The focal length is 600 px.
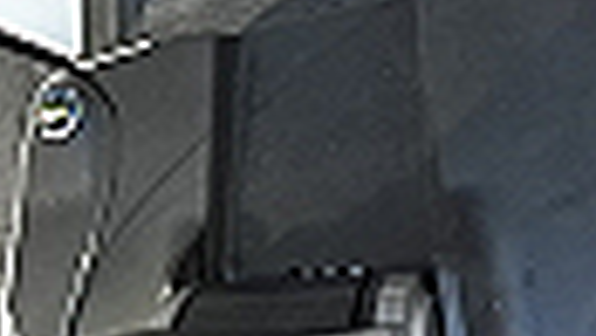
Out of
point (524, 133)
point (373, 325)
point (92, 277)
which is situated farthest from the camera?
point (92, 277)

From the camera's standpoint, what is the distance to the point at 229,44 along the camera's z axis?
1.865 feet

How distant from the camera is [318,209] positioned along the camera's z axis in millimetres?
495

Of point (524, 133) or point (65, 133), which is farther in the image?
point (65, 133)

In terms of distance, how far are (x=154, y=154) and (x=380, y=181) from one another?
0.209 metres

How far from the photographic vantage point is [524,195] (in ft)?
1.343

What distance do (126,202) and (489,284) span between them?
318 millimetres

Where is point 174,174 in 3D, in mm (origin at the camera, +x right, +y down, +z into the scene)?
(-111, 6, 529)

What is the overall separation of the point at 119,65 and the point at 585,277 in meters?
0.450

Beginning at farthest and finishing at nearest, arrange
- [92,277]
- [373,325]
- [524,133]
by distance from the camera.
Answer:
[92,277] > [524,133] > [373,325]

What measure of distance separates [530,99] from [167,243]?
12.16 inches

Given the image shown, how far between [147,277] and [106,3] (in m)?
0.593

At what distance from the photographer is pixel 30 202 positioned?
1.937 ft

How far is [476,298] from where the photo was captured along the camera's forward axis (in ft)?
1.321

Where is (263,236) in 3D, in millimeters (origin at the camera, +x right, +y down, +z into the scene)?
(-29, 57, 506)

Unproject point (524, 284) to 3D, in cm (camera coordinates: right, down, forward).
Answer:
(14.3, 7.4, 39.5)

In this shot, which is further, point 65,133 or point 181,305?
point 65,133

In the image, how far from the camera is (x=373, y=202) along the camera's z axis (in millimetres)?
478

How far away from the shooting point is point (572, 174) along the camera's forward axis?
0.401 metres

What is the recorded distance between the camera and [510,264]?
401mm

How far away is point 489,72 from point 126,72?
13.59 inches

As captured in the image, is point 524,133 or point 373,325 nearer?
point 373,325

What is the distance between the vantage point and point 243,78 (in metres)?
0.569
